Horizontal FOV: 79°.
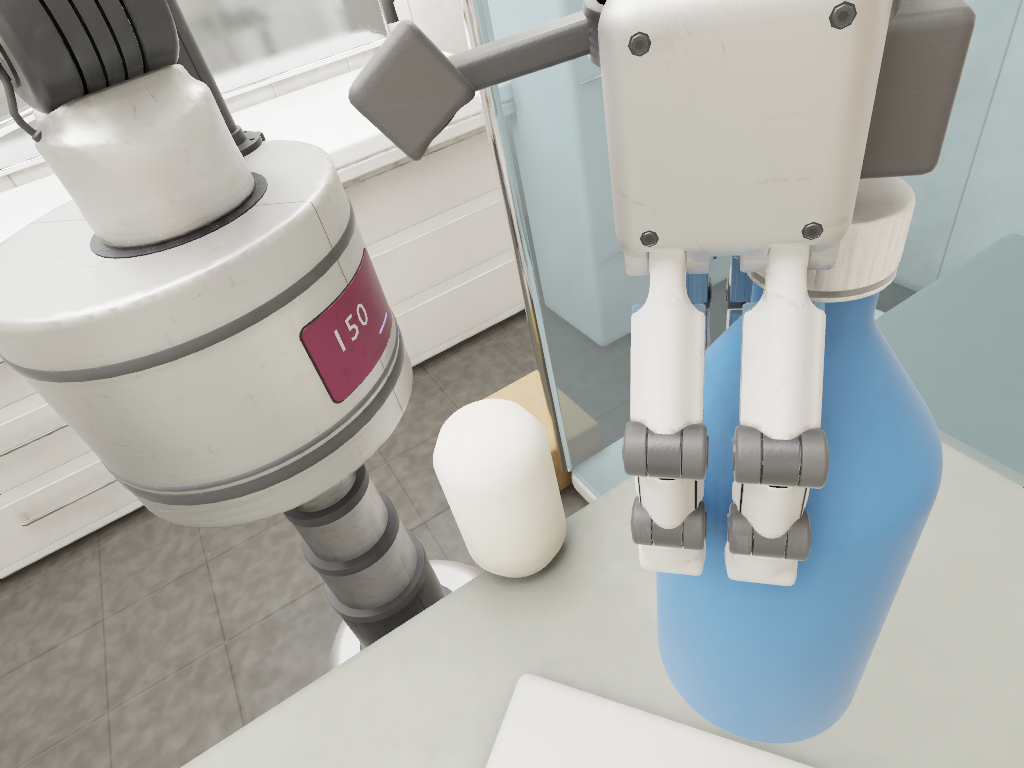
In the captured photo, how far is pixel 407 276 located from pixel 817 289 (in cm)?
202.6

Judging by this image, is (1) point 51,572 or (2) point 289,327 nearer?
(2) point 289,327

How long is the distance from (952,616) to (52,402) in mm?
766

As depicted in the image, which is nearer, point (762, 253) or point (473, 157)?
point (762, 253)

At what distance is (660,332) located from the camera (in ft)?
0.516

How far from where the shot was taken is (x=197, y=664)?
1.602m

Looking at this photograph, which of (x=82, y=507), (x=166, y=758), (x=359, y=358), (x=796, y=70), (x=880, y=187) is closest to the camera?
(x=796, y=70)

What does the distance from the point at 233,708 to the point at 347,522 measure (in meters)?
1.014

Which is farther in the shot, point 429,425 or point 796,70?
point 429,425

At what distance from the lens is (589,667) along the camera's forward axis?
1.689 feet

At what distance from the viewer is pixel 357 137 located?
1.750m

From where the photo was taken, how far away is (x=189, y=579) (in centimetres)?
181.4

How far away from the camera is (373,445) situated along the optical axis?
65.2 centimetres

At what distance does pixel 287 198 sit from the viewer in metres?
0.542

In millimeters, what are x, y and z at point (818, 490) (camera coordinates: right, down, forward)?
(96, 33, 193)

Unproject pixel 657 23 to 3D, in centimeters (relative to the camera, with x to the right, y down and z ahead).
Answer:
(2.7, -6.8, 11.6)

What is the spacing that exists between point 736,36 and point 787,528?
0.123 meters

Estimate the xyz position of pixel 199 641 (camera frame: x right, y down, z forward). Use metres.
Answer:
(-0.834, 0.687, 1.651)

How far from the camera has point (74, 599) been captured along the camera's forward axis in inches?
72.46

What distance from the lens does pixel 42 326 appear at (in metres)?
0.456

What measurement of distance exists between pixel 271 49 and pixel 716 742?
2.483 meters

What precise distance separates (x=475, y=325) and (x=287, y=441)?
1.825 m

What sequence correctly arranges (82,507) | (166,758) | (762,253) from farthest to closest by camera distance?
1. (82,507)
2. (166,758)
3. (762,253)
